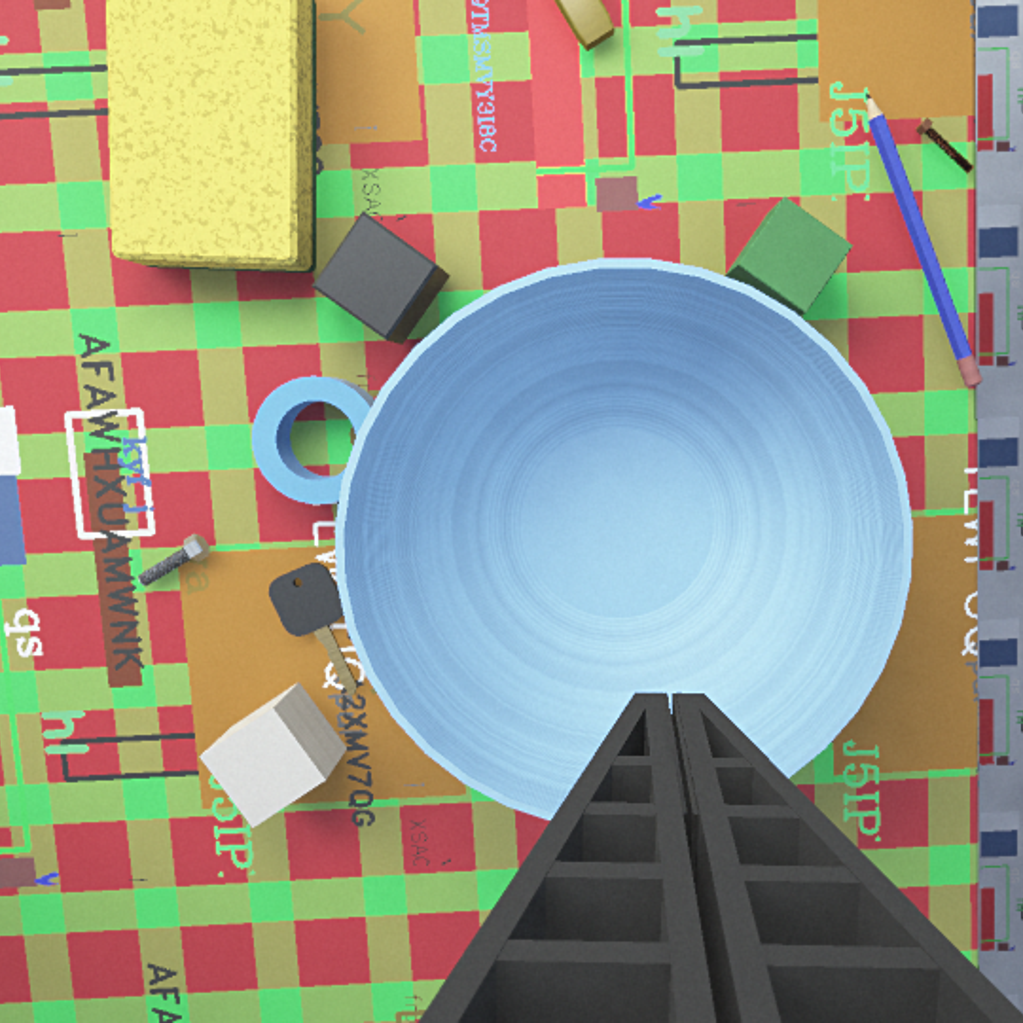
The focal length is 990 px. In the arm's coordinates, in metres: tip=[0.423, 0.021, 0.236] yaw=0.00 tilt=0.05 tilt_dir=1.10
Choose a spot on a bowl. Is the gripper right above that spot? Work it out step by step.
Bowl: pixel (620, 525)
Where the gripper would land: (618, 522)
Offset right in the image ≈ 0.001 m
Offset up in the image ≈ -0.002 m
Image right, in the arm's axes = (cos(yaw), sin(yaw)) = (cos(0.00), sin(0.00)) = (1.000, 0.000)
Image up, in the arm's axes = (-sin(yaw), cos(yaw)) = (0.000, 1.000)
Move = offset right · image right + offset up · image up = 0.001 · (1.000, 0.000) + (-0.002) · (0.000, 1.000) = (0.001, -0.002) m
Goal = tip + move = (0.423, 0.021) + (0.001, -0.002) = (0.424, 0.019) m
Length of the move = √(0.001² + (-0.002)²) = 0.002 m
Lined up (within 0.02 m)? 0.002 < 0.02, so yes
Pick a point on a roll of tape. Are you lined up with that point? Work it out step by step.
Roll of tape: pixel (279, 427)
Where the gripper would land: (618, 522)
Offset right in the image ≈ -0.137 m
Offset up in the image ≈ 0.037 m
Image right, in the arm's axes = (cos(yaw), sin(yaw)) = (cos(0.00), sin(0.00)) = (1.000, 0.000)
Image up, in the arm's axes = (-sin(yaw), cos(yaw)) = (0.000, 1.000)
Move = offset right · image right + offset up · image up = -0.137 · (1.000, 0.000) + 0.037 · (0.000, 1.000) = (-0.137, 0.037) m
Goal = tip + move = (0.423, 0.021) + (-0.137, 0.037) = (0.286, 0.058) m
Length of the move = √((-0.137)² + 0.037²) = 0.142 m
Lined up (within 0.02 m)? 0.142 ≥ 0.02, so no
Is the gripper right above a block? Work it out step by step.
Block: pixel (790, 256)
Where the gripper would land: (618, 522)
Offset right in the image ≈ 0.061 m
Offset up in the image ≈ 0.105 m
Image right, in the arm's axes = (cos(yaw), sin(yaw)) = (cos(0.00), sin(0.00)) = (1.000, 0.000)
Image up, in the arm's axes = (-sin(yaw), cos(yaw)) = (0.000, 1.000)
Move = offset right · image right + offset up · image up = 0.061 · (1.000, 0.000) + 0.105 · (0.000, 1.000) = (0.061, 0.105) m
Goal = tip + move = (0.423, 0.021) + (0.061, 0.105) = (0.484, 0.126) m
Length of the move = √(0.061² + 0.105²) = 0.121 m
Lined up (within 0.02 m)? 0.121 ≥ 0.02, so no
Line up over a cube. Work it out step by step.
Cube: pixel (381, 279)
Where the gripper would land: (618, 522)
Offset right in the image ≈ -0.092 m
Offset up in the image ≈ 0.094 m
Image right, in the arm's axes = (cos(yaw), sin(yaw)) = (cos(0.00), sin(0.00)) = (1.000, 0.000)
Image up, in the arm's axes = (-sin(yaw), cos(yaw)) = (0.000, 1.000)
Move = offset right · image right + offset up · image up = -0.092 · (1.000, 0.000) + 0.094 · (0.000, 1.000) = (-0.092, 0.094) m
Goal = tip + move = (0.423, 0.021) + (-0.092, 0.094) = (0.331, 0.115) m
Length of the move = √((-0.092)² + 0.094²) = 0.132 m
Lined up before moving (within 0.02 m)? 0.132 ≥ 0.02, so no
